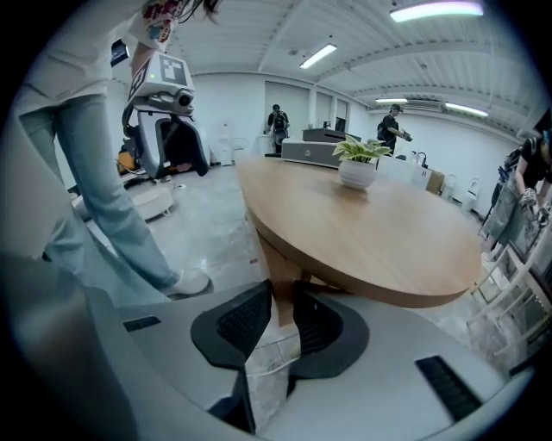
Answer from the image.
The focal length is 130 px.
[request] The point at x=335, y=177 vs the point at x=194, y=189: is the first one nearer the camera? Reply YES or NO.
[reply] YES
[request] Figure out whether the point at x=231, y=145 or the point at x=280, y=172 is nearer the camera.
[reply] The point at x=280, y=172
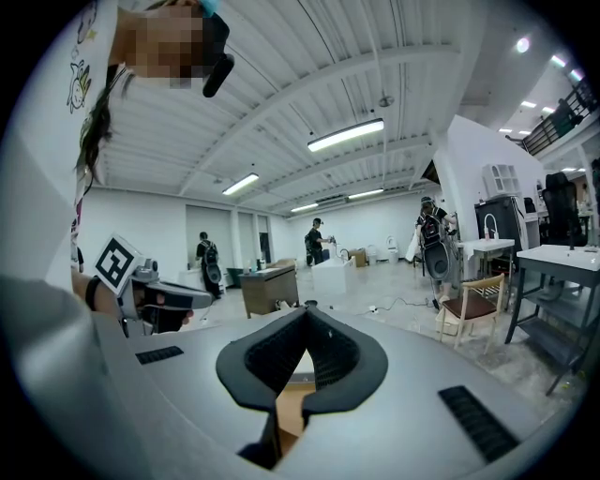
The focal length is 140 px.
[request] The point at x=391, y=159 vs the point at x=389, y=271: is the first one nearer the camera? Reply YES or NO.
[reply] YES
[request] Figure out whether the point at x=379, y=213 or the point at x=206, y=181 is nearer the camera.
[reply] The point at x=206, y=181
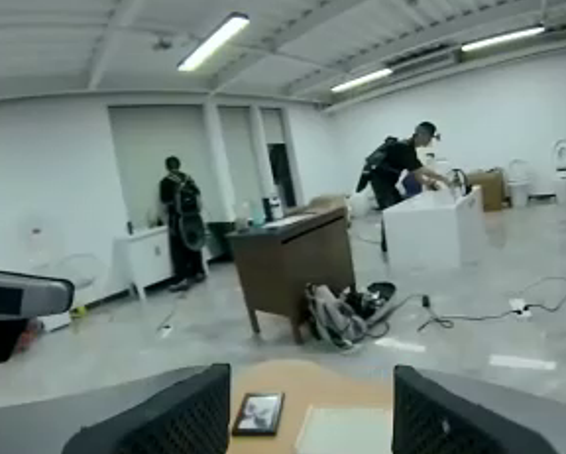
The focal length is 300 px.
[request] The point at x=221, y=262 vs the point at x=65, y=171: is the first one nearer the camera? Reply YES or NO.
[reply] NO
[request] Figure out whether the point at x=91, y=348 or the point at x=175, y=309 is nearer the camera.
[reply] The point at x=91, y=348
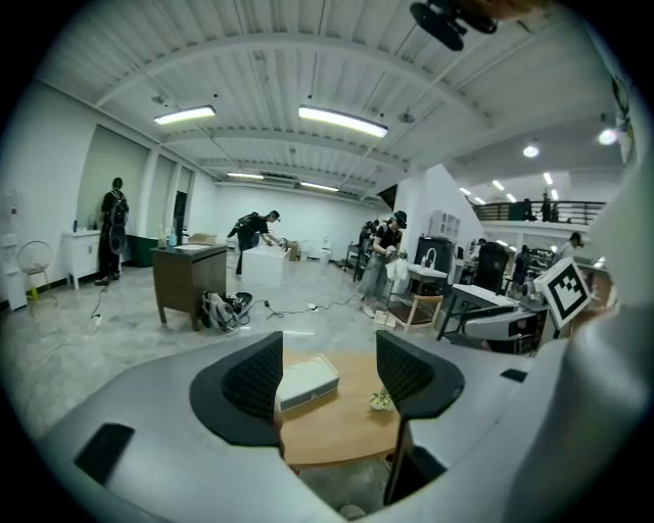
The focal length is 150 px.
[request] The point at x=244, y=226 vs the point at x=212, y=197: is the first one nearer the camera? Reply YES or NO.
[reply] YES
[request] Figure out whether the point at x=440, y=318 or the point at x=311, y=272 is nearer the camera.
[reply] The point at x=440, y=318
